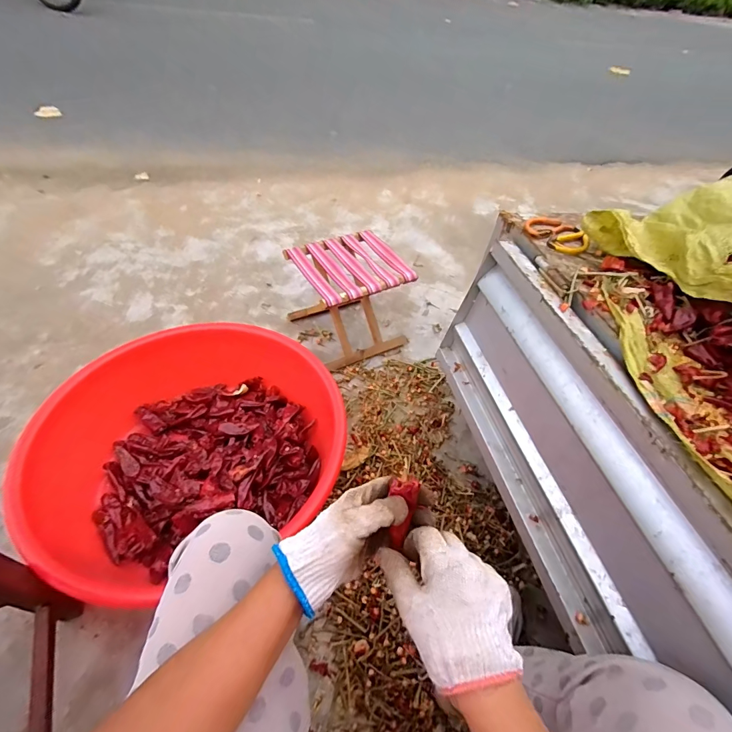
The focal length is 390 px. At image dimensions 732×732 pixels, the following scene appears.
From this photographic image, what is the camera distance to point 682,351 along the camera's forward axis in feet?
1.624

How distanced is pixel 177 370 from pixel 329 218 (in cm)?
99.1

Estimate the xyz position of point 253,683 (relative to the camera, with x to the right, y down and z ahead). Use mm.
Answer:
(-88, 246, 300)

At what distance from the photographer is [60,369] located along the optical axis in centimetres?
109.0

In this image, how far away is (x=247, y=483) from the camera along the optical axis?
2.562 ft

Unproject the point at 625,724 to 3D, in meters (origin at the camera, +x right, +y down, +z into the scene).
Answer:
(0.235, 0.324, 0.350)

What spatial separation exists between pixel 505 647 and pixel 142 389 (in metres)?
0.935

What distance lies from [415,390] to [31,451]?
87.1cm

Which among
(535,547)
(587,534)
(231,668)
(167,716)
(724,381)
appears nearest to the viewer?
(167,716)

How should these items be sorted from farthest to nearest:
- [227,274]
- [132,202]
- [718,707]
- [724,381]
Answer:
1. [132,202]
2. [227,274]
3. [724,381]
4. [718,707]

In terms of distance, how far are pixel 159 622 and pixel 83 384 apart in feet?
2.265

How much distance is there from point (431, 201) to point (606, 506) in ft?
5.429

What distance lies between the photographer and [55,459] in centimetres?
78.5

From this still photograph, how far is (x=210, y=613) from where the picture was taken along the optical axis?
1.132ft

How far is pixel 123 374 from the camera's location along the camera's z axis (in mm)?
908

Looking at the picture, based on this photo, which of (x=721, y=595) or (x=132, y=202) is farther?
(x=132, y=202)

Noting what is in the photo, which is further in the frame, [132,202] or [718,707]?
[132,202]

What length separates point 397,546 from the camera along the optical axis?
0.365 m

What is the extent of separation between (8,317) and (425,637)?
59.79 inches

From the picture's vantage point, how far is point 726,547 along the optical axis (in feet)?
1.224

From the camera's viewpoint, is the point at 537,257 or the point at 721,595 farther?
the point at 537,257

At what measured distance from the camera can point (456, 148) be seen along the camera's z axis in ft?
7.358

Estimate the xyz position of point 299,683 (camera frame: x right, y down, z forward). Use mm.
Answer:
(-65, 306, 373)
